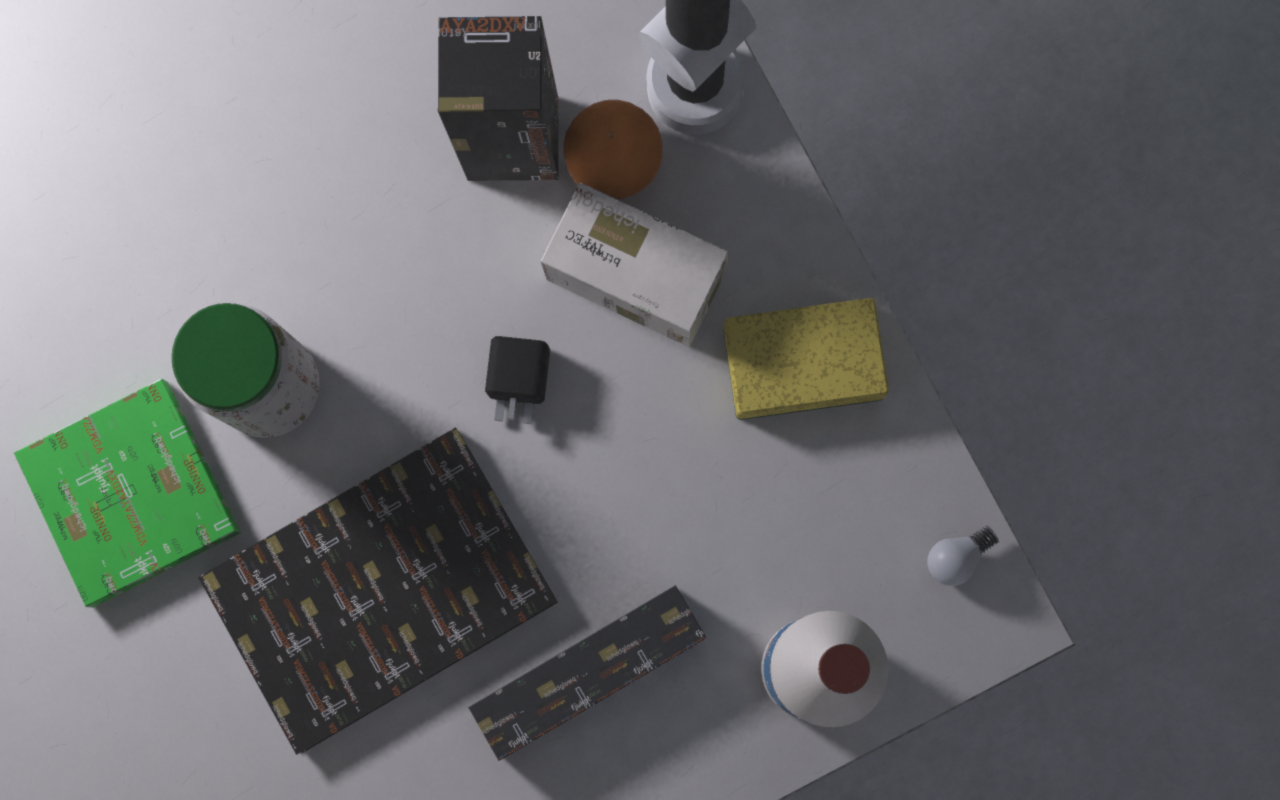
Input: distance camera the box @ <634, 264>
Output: 1.46 m
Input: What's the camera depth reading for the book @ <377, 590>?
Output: 1.48 m
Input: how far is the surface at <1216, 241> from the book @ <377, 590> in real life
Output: 1.14 m
